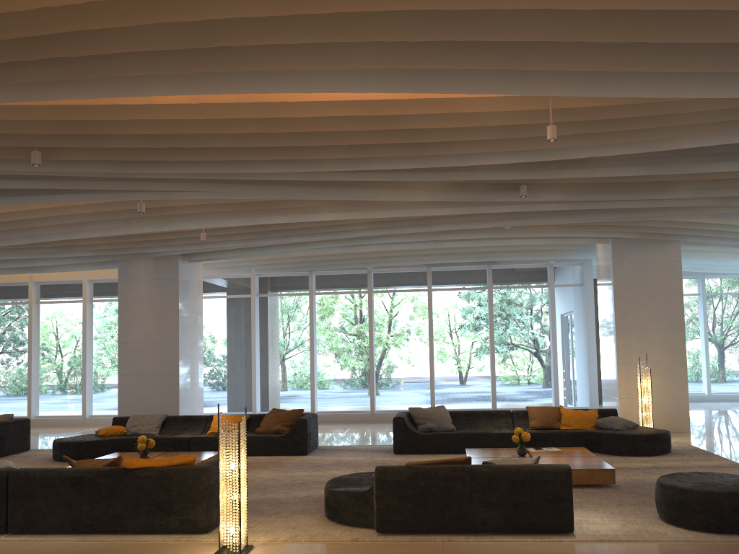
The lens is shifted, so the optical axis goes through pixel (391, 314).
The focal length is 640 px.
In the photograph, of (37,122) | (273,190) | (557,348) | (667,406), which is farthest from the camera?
(557,348)

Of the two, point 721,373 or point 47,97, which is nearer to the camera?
point 47,97

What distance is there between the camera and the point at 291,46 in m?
4.52

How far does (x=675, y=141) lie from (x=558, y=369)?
8.77 meters

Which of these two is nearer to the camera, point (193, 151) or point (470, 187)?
point (193, 151)

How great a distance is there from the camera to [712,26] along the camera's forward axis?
175 inches

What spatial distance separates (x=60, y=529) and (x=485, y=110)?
5.45 meters

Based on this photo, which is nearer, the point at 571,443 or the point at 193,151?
the point at 193,151

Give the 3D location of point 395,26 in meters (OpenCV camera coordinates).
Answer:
(0.02, -1.94, 4.32)

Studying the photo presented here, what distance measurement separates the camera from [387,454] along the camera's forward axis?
984 cm

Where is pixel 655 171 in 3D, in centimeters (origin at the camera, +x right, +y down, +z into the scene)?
(298, -161, 722)

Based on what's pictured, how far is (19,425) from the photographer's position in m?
10.9

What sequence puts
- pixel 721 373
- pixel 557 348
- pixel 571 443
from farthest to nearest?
pixel 721 373 > pixel 557 348 > pixel 571 443

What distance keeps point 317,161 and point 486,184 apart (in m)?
2.38

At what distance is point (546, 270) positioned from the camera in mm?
14646

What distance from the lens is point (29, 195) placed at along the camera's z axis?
307 inches

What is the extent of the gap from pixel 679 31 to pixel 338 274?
11154 mm

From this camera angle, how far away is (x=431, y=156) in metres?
6.72

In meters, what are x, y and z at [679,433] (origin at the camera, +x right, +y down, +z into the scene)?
(5.14, 2.14, 11.42)

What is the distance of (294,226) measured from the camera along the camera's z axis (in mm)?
10593

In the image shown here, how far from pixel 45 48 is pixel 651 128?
527 cm

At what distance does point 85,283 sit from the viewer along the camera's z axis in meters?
15.3

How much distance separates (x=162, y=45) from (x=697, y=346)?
1722 cm
